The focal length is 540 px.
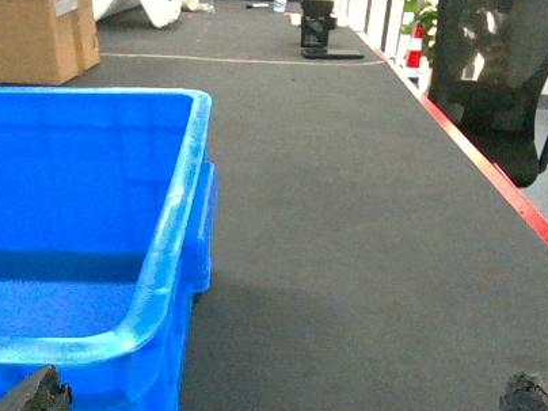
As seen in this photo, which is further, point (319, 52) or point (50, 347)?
point (319, 52)

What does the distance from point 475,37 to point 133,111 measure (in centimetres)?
208.1

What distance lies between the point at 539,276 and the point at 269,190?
335mm

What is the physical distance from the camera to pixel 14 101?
443mm

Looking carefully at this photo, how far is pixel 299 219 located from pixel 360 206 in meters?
0.09

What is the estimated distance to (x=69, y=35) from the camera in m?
1.18

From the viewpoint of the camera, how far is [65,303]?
0.45 metres

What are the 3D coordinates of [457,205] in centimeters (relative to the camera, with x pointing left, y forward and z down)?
(-23.6, 71.9, 0.1)

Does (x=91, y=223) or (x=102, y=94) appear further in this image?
(x=91, y=223)

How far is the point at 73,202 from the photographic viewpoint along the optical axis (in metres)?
0.49

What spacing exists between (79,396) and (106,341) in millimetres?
25

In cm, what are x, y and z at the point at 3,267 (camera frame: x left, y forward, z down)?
(25.1, 48.4, 5.7)

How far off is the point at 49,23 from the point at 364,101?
64.8cm

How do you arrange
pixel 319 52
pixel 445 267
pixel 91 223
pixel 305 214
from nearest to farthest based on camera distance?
pixel 91 223
pixel 445 267
pixel 305 214
pixel 319 52

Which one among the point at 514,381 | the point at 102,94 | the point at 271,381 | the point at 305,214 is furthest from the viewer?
the point at 305,214

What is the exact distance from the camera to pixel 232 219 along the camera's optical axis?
64.2 cm

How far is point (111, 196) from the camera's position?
48.5 centimetres

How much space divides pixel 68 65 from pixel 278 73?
481 mm

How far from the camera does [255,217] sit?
0.65m

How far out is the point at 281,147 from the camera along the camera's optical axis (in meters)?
0.88

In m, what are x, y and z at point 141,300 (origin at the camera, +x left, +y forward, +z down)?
(0.051, 0.204, 0.037)

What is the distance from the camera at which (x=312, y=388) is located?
39.1 cm
